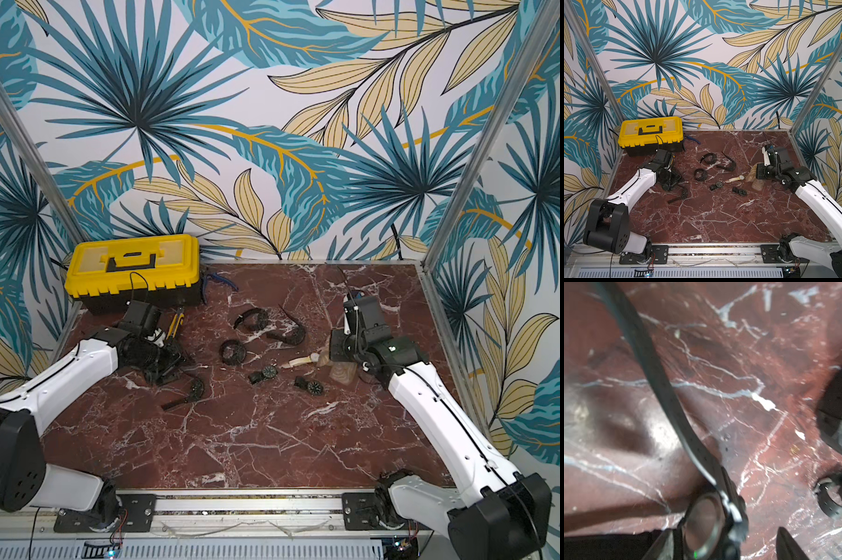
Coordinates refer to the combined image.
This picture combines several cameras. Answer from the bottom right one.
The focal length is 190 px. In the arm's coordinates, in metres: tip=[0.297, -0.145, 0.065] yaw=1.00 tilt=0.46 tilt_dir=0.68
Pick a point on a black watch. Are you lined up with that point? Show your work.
Black watch: pixel (706, 532)
Going straight down, the gripper lands at: (694, 469)
Error right in the image ≈ -0.005 m (measured in the arm's xy plane; from this camera angle, the point appears right of the landing spot)
Error up in the image ≈ -0.014 m
Image right, in the arm's axes = (cos(yaw), sin(yaw)) = (cos(1.00), sin(1.00)) = (0.540, 0.841)
Image up, in the arm's axes = (-sin(yaw), cos(yaw)) = (-0.841, 0.540)
Move = error right × image right + error up × image up = -0.005 × (0.540, 0.841) + (-0.014) × (-0.841, 0.540) = (0.009, -0.012) m
Target = tip + move = (0.297, -0.145) + (0.009, -0.012) = (0.306, -0.157) m
Distance to move = √(0.009² + (-0.012)²) = 0.015 m
Lined up (within 0.02 m)? 0.015 < 0.02, so yes
